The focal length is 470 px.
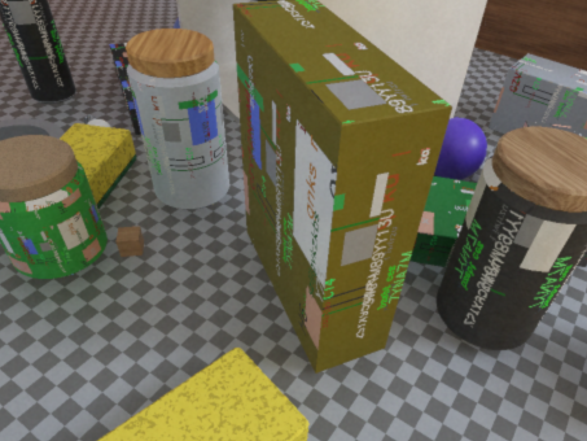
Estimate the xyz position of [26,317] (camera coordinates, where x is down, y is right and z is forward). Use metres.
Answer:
(0.075, -0.204, 0.367)

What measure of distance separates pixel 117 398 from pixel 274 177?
18.3cm

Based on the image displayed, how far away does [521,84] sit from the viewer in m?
0.56

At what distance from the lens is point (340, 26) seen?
290mm

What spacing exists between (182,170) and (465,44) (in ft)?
1.13

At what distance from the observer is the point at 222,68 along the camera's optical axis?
69.7cm

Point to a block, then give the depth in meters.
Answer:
[130,241], 0.408 meters

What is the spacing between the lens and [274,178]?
12.44 inches

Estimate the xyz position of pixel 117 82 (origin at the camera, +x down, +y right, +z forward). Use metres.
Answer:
(-0.188, -0.240, 0.670)

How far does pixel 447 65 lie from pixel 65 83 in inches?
18.31

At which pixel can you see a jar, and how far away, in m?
(180, 116), 0.397 m

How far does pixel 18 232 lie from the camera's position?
355mm

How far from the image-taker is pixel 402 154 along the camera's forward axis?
22.5 cm

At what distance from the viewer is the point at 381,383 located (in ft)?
1.07

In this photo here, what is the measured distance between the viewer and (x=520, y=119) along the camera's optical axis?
0.58 m

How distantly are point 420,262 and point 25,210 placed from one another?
0.32m
